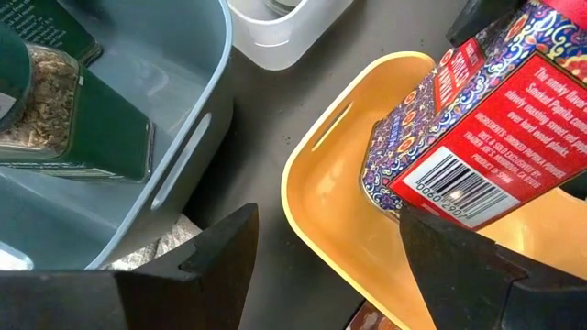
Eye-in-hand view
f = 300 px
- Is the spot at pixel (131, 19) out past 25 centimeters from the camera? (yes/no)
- no
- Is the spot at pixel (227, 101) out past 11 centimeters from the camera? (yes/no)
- yes
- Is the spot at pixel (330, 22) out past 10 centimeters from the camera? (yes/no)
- yes
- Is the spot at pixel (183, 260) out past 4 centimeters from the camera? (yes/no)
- yes
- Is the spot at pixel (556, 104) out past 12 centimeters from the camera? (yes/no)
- no
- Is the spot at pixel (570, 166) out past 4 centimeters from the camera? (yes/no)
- yes
